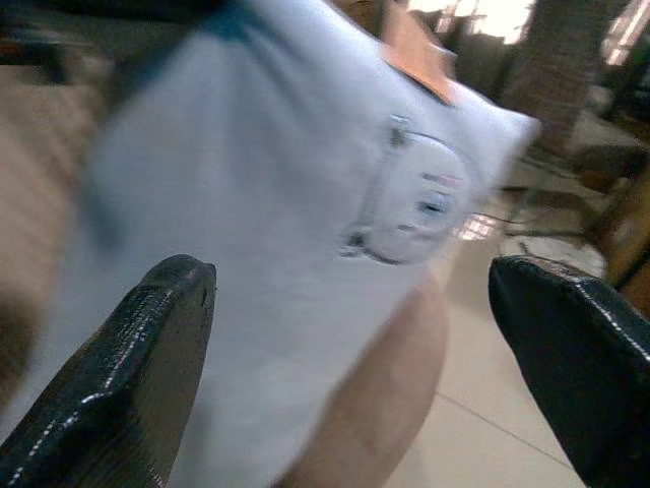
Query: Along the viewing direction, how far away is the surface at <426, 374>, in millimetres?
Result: Looks like 541 mm.
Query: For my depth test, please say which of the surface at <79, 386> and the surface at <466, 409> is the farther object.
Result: The surface at <466, 409>, by depth.
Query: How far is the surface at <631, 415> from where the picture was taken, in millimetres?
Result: 64 mm.
